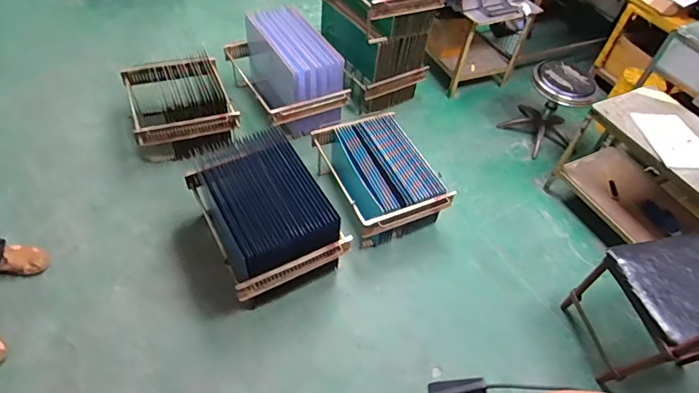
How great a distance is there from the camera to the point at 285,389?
56.02 inches

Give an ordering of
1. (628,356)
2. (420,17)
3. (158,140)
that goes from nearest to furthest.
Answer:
(628,356) < (158,140) < (420,17)

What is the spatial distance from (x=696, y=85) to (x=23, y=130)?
288.2 centimetres

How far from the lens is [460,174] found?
2041mm

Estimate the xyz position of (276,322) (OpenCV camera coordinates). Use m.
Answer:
(-0.243, 0.425, 1.533)

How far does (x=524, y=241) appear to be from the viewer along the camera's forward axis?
1842mm

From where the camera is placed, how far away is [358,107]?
2.326m

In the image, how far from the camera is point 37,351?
1.496 metres

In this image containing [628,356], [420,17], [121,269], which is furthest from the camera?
[420,17]

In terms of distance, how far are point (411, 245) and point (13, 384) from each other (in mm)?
1361

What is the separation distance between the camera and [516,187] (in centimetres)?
204.0

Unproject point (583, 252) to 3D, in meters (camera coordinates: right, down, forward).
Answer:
(0.963, 0.231, 1.749)

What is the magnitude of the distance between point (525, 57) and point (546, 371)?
1862 millimetres

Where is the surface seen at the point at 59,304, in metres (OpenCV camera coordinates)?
(-0.976, 0.362, 1.591)

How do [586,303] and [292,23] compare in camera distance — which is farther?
[292,23]

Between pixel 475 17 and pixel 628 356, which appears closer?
pixel 628 356

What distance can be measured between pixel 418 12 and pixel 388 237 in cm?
106.4

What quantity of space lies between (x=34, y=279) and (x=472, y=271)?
1583mm

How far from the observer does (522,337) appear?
1.538 metres

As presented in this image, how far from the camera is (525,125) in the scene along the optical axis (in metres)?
2.296

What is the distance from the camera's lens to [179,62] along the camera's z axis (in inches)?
81.03

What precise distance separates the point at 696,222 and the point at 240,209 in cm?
174.2

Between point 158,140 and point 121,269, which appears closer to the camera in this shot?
point 121,269
